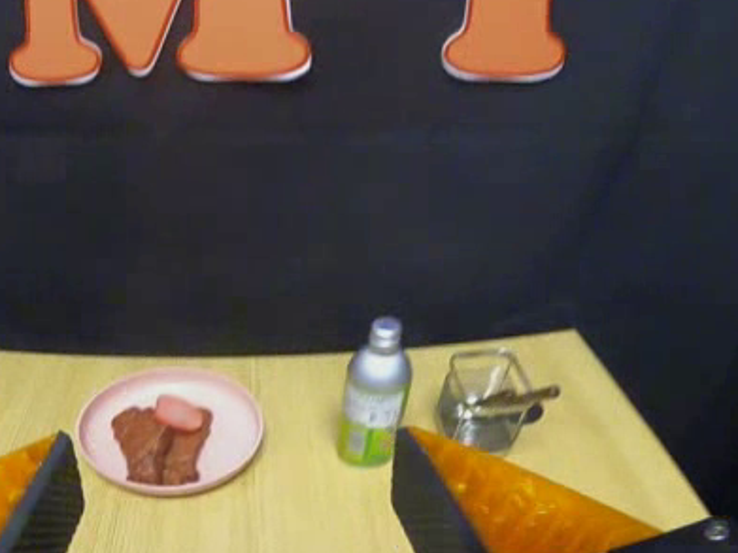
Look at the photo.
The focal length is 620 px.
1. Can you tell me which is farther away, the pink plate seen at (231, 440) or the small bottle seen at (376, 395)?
The pink plate
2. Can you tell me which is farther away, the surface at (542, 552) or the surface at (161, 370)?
The surface at (161, 370)
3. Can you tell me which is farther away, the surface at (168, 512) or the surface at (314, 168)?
The surface at (314, 168)
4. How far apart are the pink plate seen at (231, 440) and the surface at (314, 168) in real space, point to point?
Roughly 38.7 centimetres
